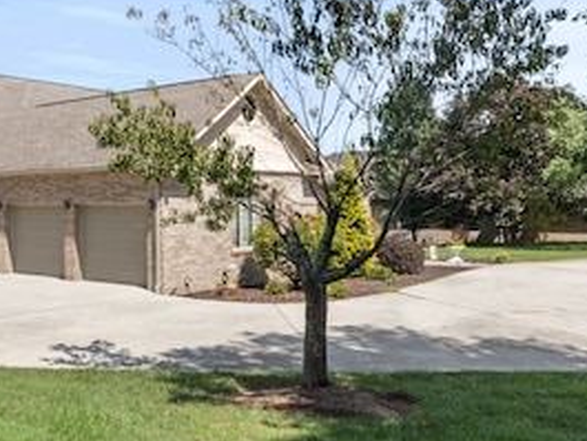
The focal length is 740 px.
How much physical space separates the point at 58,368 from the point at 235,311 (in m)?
6.06

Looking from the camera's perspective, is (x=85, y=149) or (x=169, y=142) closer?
(x=169, y=142)

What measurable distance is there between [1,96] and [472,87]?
76.1 feet

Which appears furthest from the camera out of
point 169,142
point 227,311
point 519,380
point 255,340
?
point 227,311

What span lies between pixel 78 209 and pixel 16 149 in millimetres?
3638

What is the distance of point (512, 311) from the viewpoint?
15722 mm

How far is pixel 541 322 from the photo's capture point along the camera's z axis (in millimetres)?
14378

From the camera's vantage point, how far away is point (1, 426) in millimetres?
5791

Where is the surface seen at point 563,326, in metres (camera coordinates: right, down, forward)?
(4.53, 1.81, 13.93)

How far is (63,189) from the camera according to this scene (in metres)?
18.9

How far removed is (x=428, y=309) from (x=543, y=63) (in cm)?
943

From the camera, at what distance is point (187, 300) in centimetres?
1632

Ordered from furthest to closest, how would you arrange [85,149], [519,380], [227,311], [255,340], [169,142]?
[85,149] > [227,311] > [255,340] > [519,380] > [169,142]

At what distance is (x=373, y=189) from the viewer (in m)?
8.21

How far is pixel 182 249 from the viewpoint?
17.5 m

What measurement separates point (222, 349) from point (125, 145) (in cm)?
453

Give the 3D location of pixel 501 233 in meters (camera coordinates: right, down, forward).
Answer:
(10.74, 0.63, 42.16)

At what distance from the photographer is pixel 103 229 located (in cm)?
1848

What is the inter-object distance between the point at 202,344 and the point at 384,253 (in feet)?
39.5

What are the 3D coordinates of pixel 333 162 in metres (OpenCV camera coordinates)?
(0.48, -0.79, 10.17)

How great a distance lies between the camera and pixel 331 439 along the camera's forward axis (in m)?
6.16

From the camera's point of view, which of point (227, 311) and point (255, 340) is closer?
point (255, 340)

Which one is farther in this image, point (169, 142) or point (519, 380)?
point (519, 380)
